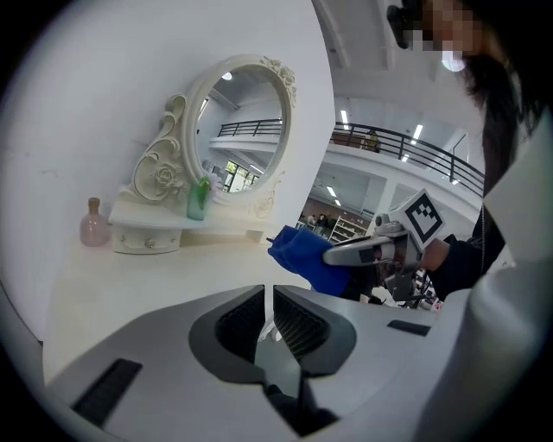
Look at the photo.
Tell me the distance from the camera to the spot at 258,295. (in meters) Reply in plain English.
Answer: Somewhere near 0.092 m.
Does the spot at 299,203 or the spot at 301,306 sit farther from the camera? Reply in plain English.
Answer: The spot at 299,203 is further away.
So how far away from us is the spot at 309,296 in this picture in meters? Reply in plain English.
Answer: 0.082 m or so.
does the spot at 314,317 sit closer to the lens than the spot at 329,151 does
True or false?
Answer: true
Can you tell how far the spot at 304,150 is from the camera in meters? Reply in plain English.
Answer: It's about 0.831 m away.
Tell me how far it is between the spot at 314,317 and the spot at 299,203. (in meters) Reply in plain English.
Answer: Roughly 1.103 m in a straight line.
